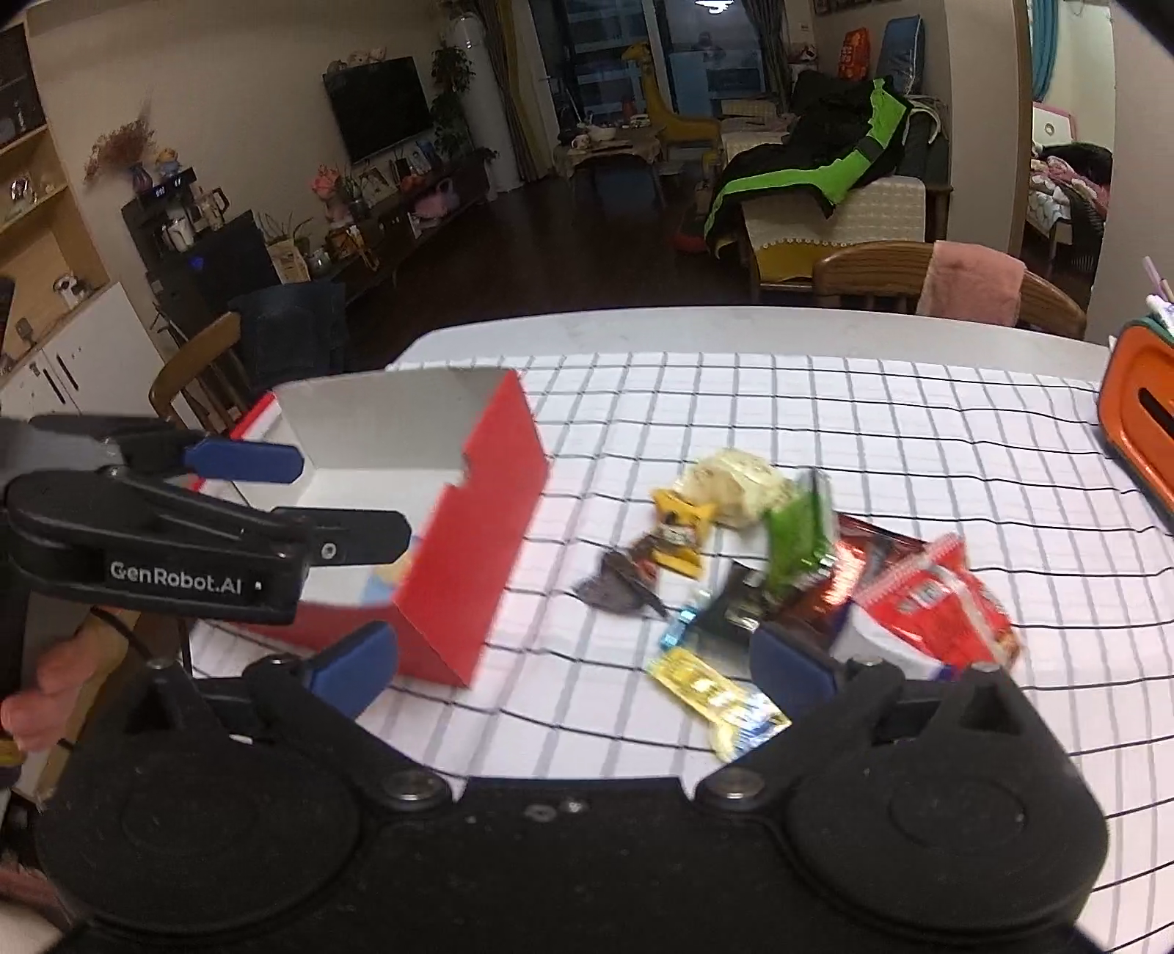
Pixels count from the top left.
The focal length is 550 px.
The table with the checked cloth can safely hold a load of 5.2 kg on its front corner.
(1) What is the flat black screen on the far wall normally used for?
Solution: Watching shows and films.
(2) I want to know how far the red packet at [939, 602] is from the camera. (in cm)
Solution: Depth: 26.1 cm.
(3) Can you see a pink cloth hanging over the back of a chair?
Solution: Yes, I can.
(4) I need to know which is nearer the camera, the object at [704, 687] or the pale bag at [737, 478].
Solution: The nearer one is the object at [704, 687].
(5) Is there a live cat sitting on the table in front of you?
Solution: No
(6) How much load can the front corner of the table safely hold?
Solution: The front corner of the table can safely hold 5.2 kg.
(7) What would you say the width of the pale bag at [737, 478] is in cm?
Solution: roughly 6.2 cm
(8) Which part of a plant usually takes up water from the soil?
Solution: The roots usually take up water from the soil.
